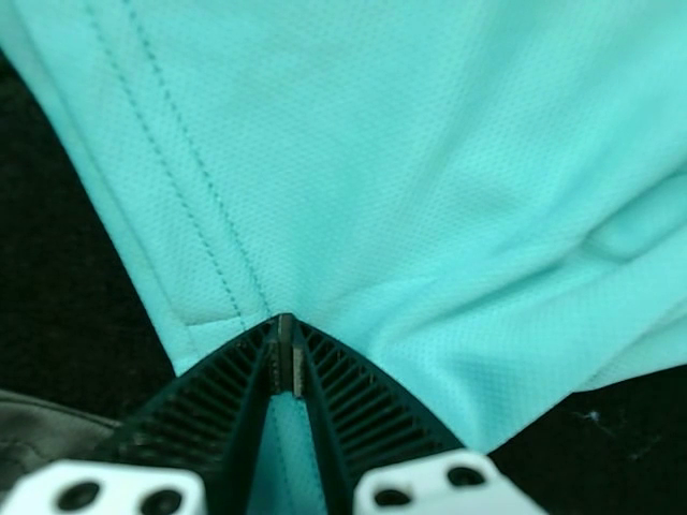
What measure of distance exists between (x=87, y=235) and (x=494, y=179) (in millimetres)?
104

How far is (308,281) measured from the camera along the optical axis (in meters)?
0.126

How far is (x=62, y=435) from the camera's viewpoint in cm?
13.6

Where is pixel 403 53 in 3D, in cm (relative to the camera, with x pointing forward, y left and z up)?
(11.7, -1.7, 4.7)

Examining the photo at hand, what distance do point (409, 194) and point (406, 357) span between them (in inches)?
1.69

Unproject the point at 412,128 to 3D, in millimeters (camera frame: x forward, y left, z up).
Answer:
(121, -20, 30)

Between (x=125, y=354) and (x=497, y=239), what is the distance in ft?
0.342

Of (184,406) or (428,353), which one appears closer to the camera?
(184,406)

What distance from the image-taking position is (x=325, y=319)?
0.128 m

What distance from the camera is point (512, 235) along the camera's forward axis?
12.8 centimetres

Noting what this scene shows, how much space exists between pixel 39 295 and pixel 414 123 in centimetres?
10.6

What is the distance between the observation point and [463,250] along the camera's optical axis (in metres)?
0.129

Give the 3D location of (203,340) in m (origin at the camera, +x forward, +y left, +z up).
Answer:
(0.124, 0.032, -0.023)

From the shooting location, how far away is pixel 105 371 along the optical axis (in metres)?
0.133

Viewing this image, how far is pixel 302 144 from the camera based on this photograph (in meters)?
0.122

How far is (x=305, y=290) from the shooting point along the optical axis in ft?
0.413

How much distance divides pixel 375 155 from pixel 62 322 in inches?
3.65

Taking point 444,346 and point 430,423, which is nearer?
point 430,423

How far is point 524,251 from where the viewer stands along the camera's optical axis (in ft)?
0.421

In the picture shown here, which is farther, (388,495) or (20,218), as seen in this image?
(20,218)

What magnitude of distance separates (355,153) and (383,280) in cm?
3.4
